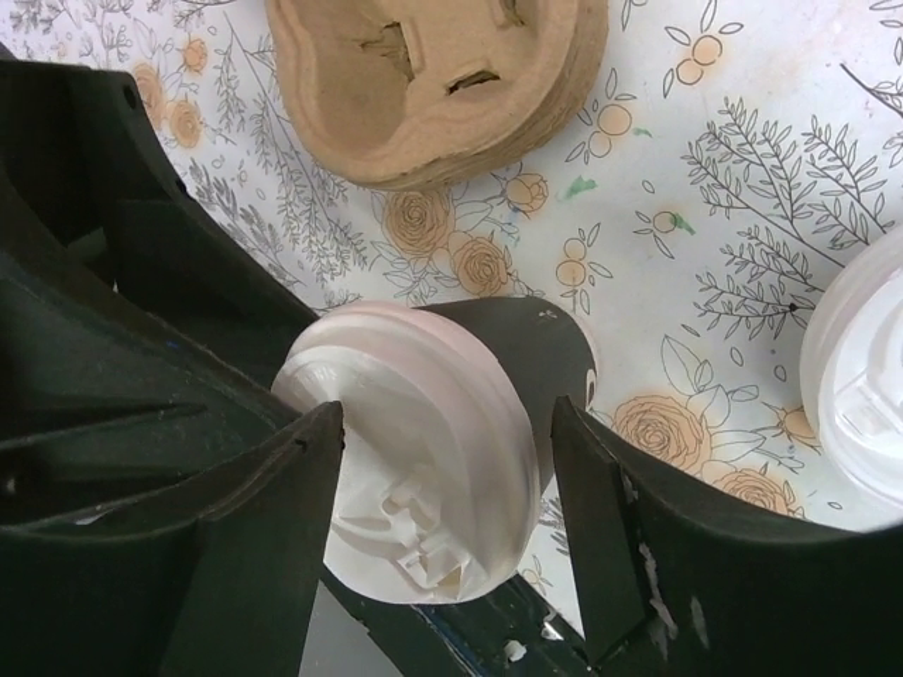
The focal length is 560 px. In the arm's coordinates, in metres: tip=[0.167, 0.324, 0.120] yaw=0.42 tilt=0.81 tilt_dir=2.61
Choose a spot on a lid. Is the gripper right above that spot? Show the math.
Lid: at (438, 497)
Where the gripper would land: (446, 415)
Gap right in the picture ≈ 0.006 m
Gap up in the picture ≈ -0.017 m
Picture right, in the arm's axes = (cos(yaw), sin(yaw)) = (cos(0.42), sin(0.42)) = (0.913, 0.408)
Picture up, in the arm's axes = (-sin(yaw), cos(yaw)) = (-0.408, 0.913)
Move = gap right · picture right + gap up · picture up = 0.006 · (0.913, 0.408) + (-0.017) · (-0.408, 0.913) = (0.012, -0.013) m
Goal = tip + move = (0.167, 0.324) + (0.012, -0.013) = (0.179, 0.311) m
Distance to move = √(0.012² + (-0.013)²) = 0.018 m
Lined up (within 0.02 m)? 0.018 < 0.02, so yes
